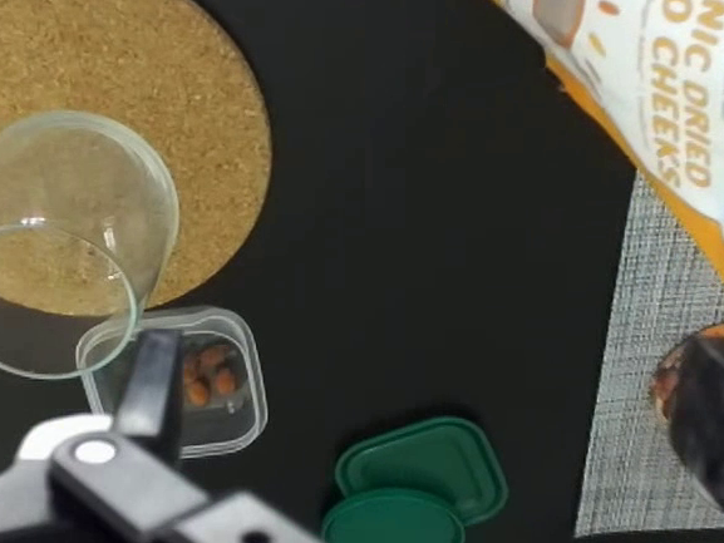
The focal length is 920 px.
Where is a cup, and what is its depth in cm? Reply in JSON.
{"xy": [69, 216], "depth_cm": 34.2}
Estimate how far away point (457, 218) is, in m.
0.452
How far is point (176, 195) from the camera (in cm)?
42.8
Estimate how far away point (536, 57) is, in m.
0.408
